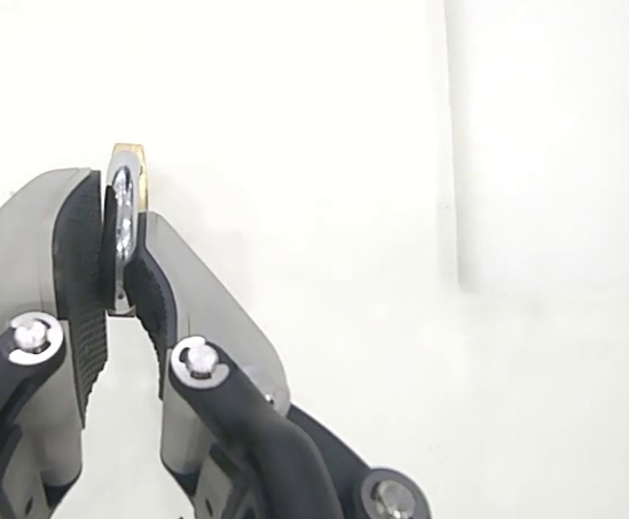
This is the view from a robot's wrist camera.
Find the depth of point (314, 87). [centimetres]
18.6cm, roughly.
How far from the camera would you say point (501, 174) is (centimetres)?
I'd estimate 21.1cm.
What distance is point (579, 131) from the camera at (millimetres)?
Estimated at 219mm.
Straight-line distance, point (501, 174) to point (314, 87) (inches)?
2.8in or so.
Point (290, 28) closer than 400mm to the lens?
Yes.
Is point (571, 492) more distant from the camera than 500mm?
No.
